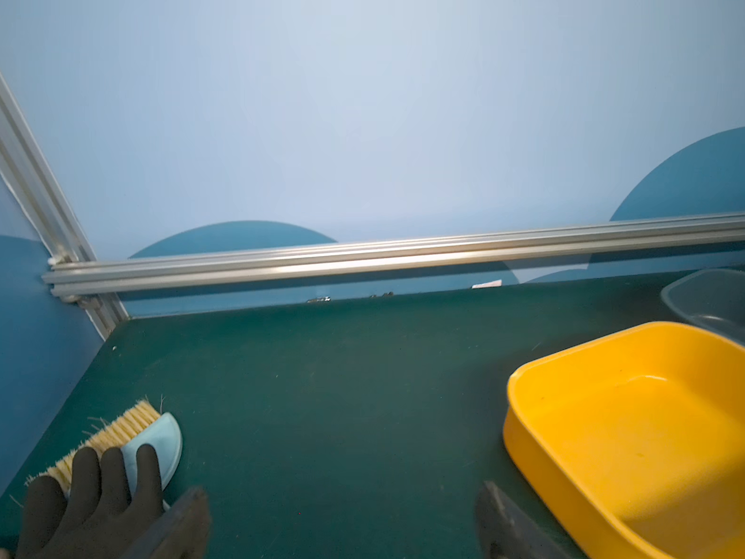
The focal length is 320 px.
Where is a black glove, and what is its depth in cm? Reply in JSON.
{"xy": [83, 533], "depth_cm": 21.6}
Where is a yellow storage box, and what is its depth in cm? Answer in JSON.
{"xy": [653, 422], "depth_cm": 29.4}
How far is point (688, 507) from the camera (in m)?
0.242
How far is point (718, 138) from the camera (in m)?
0.418
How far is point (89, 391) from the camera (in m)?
0.359
